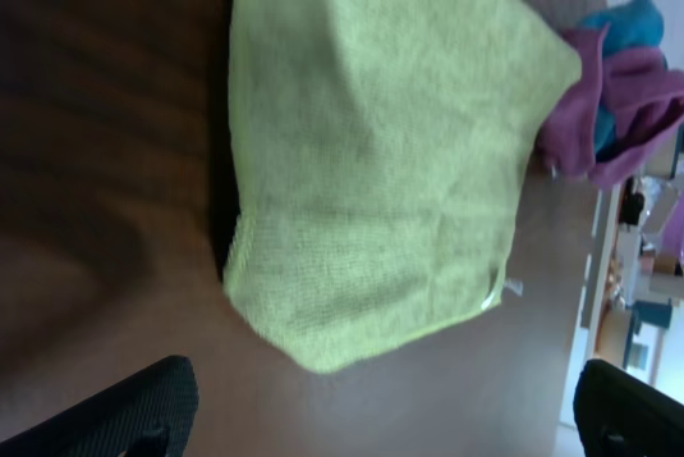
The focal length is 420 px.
Lining the jaws up with the cloth at (x=643, y=91) requires a translation of 9.6 inches right and 0.8 inches up.
The forward offset of the cloth at (x=643, y=91) from the gripper's fingertips along the tool axis is 13.0 inches.
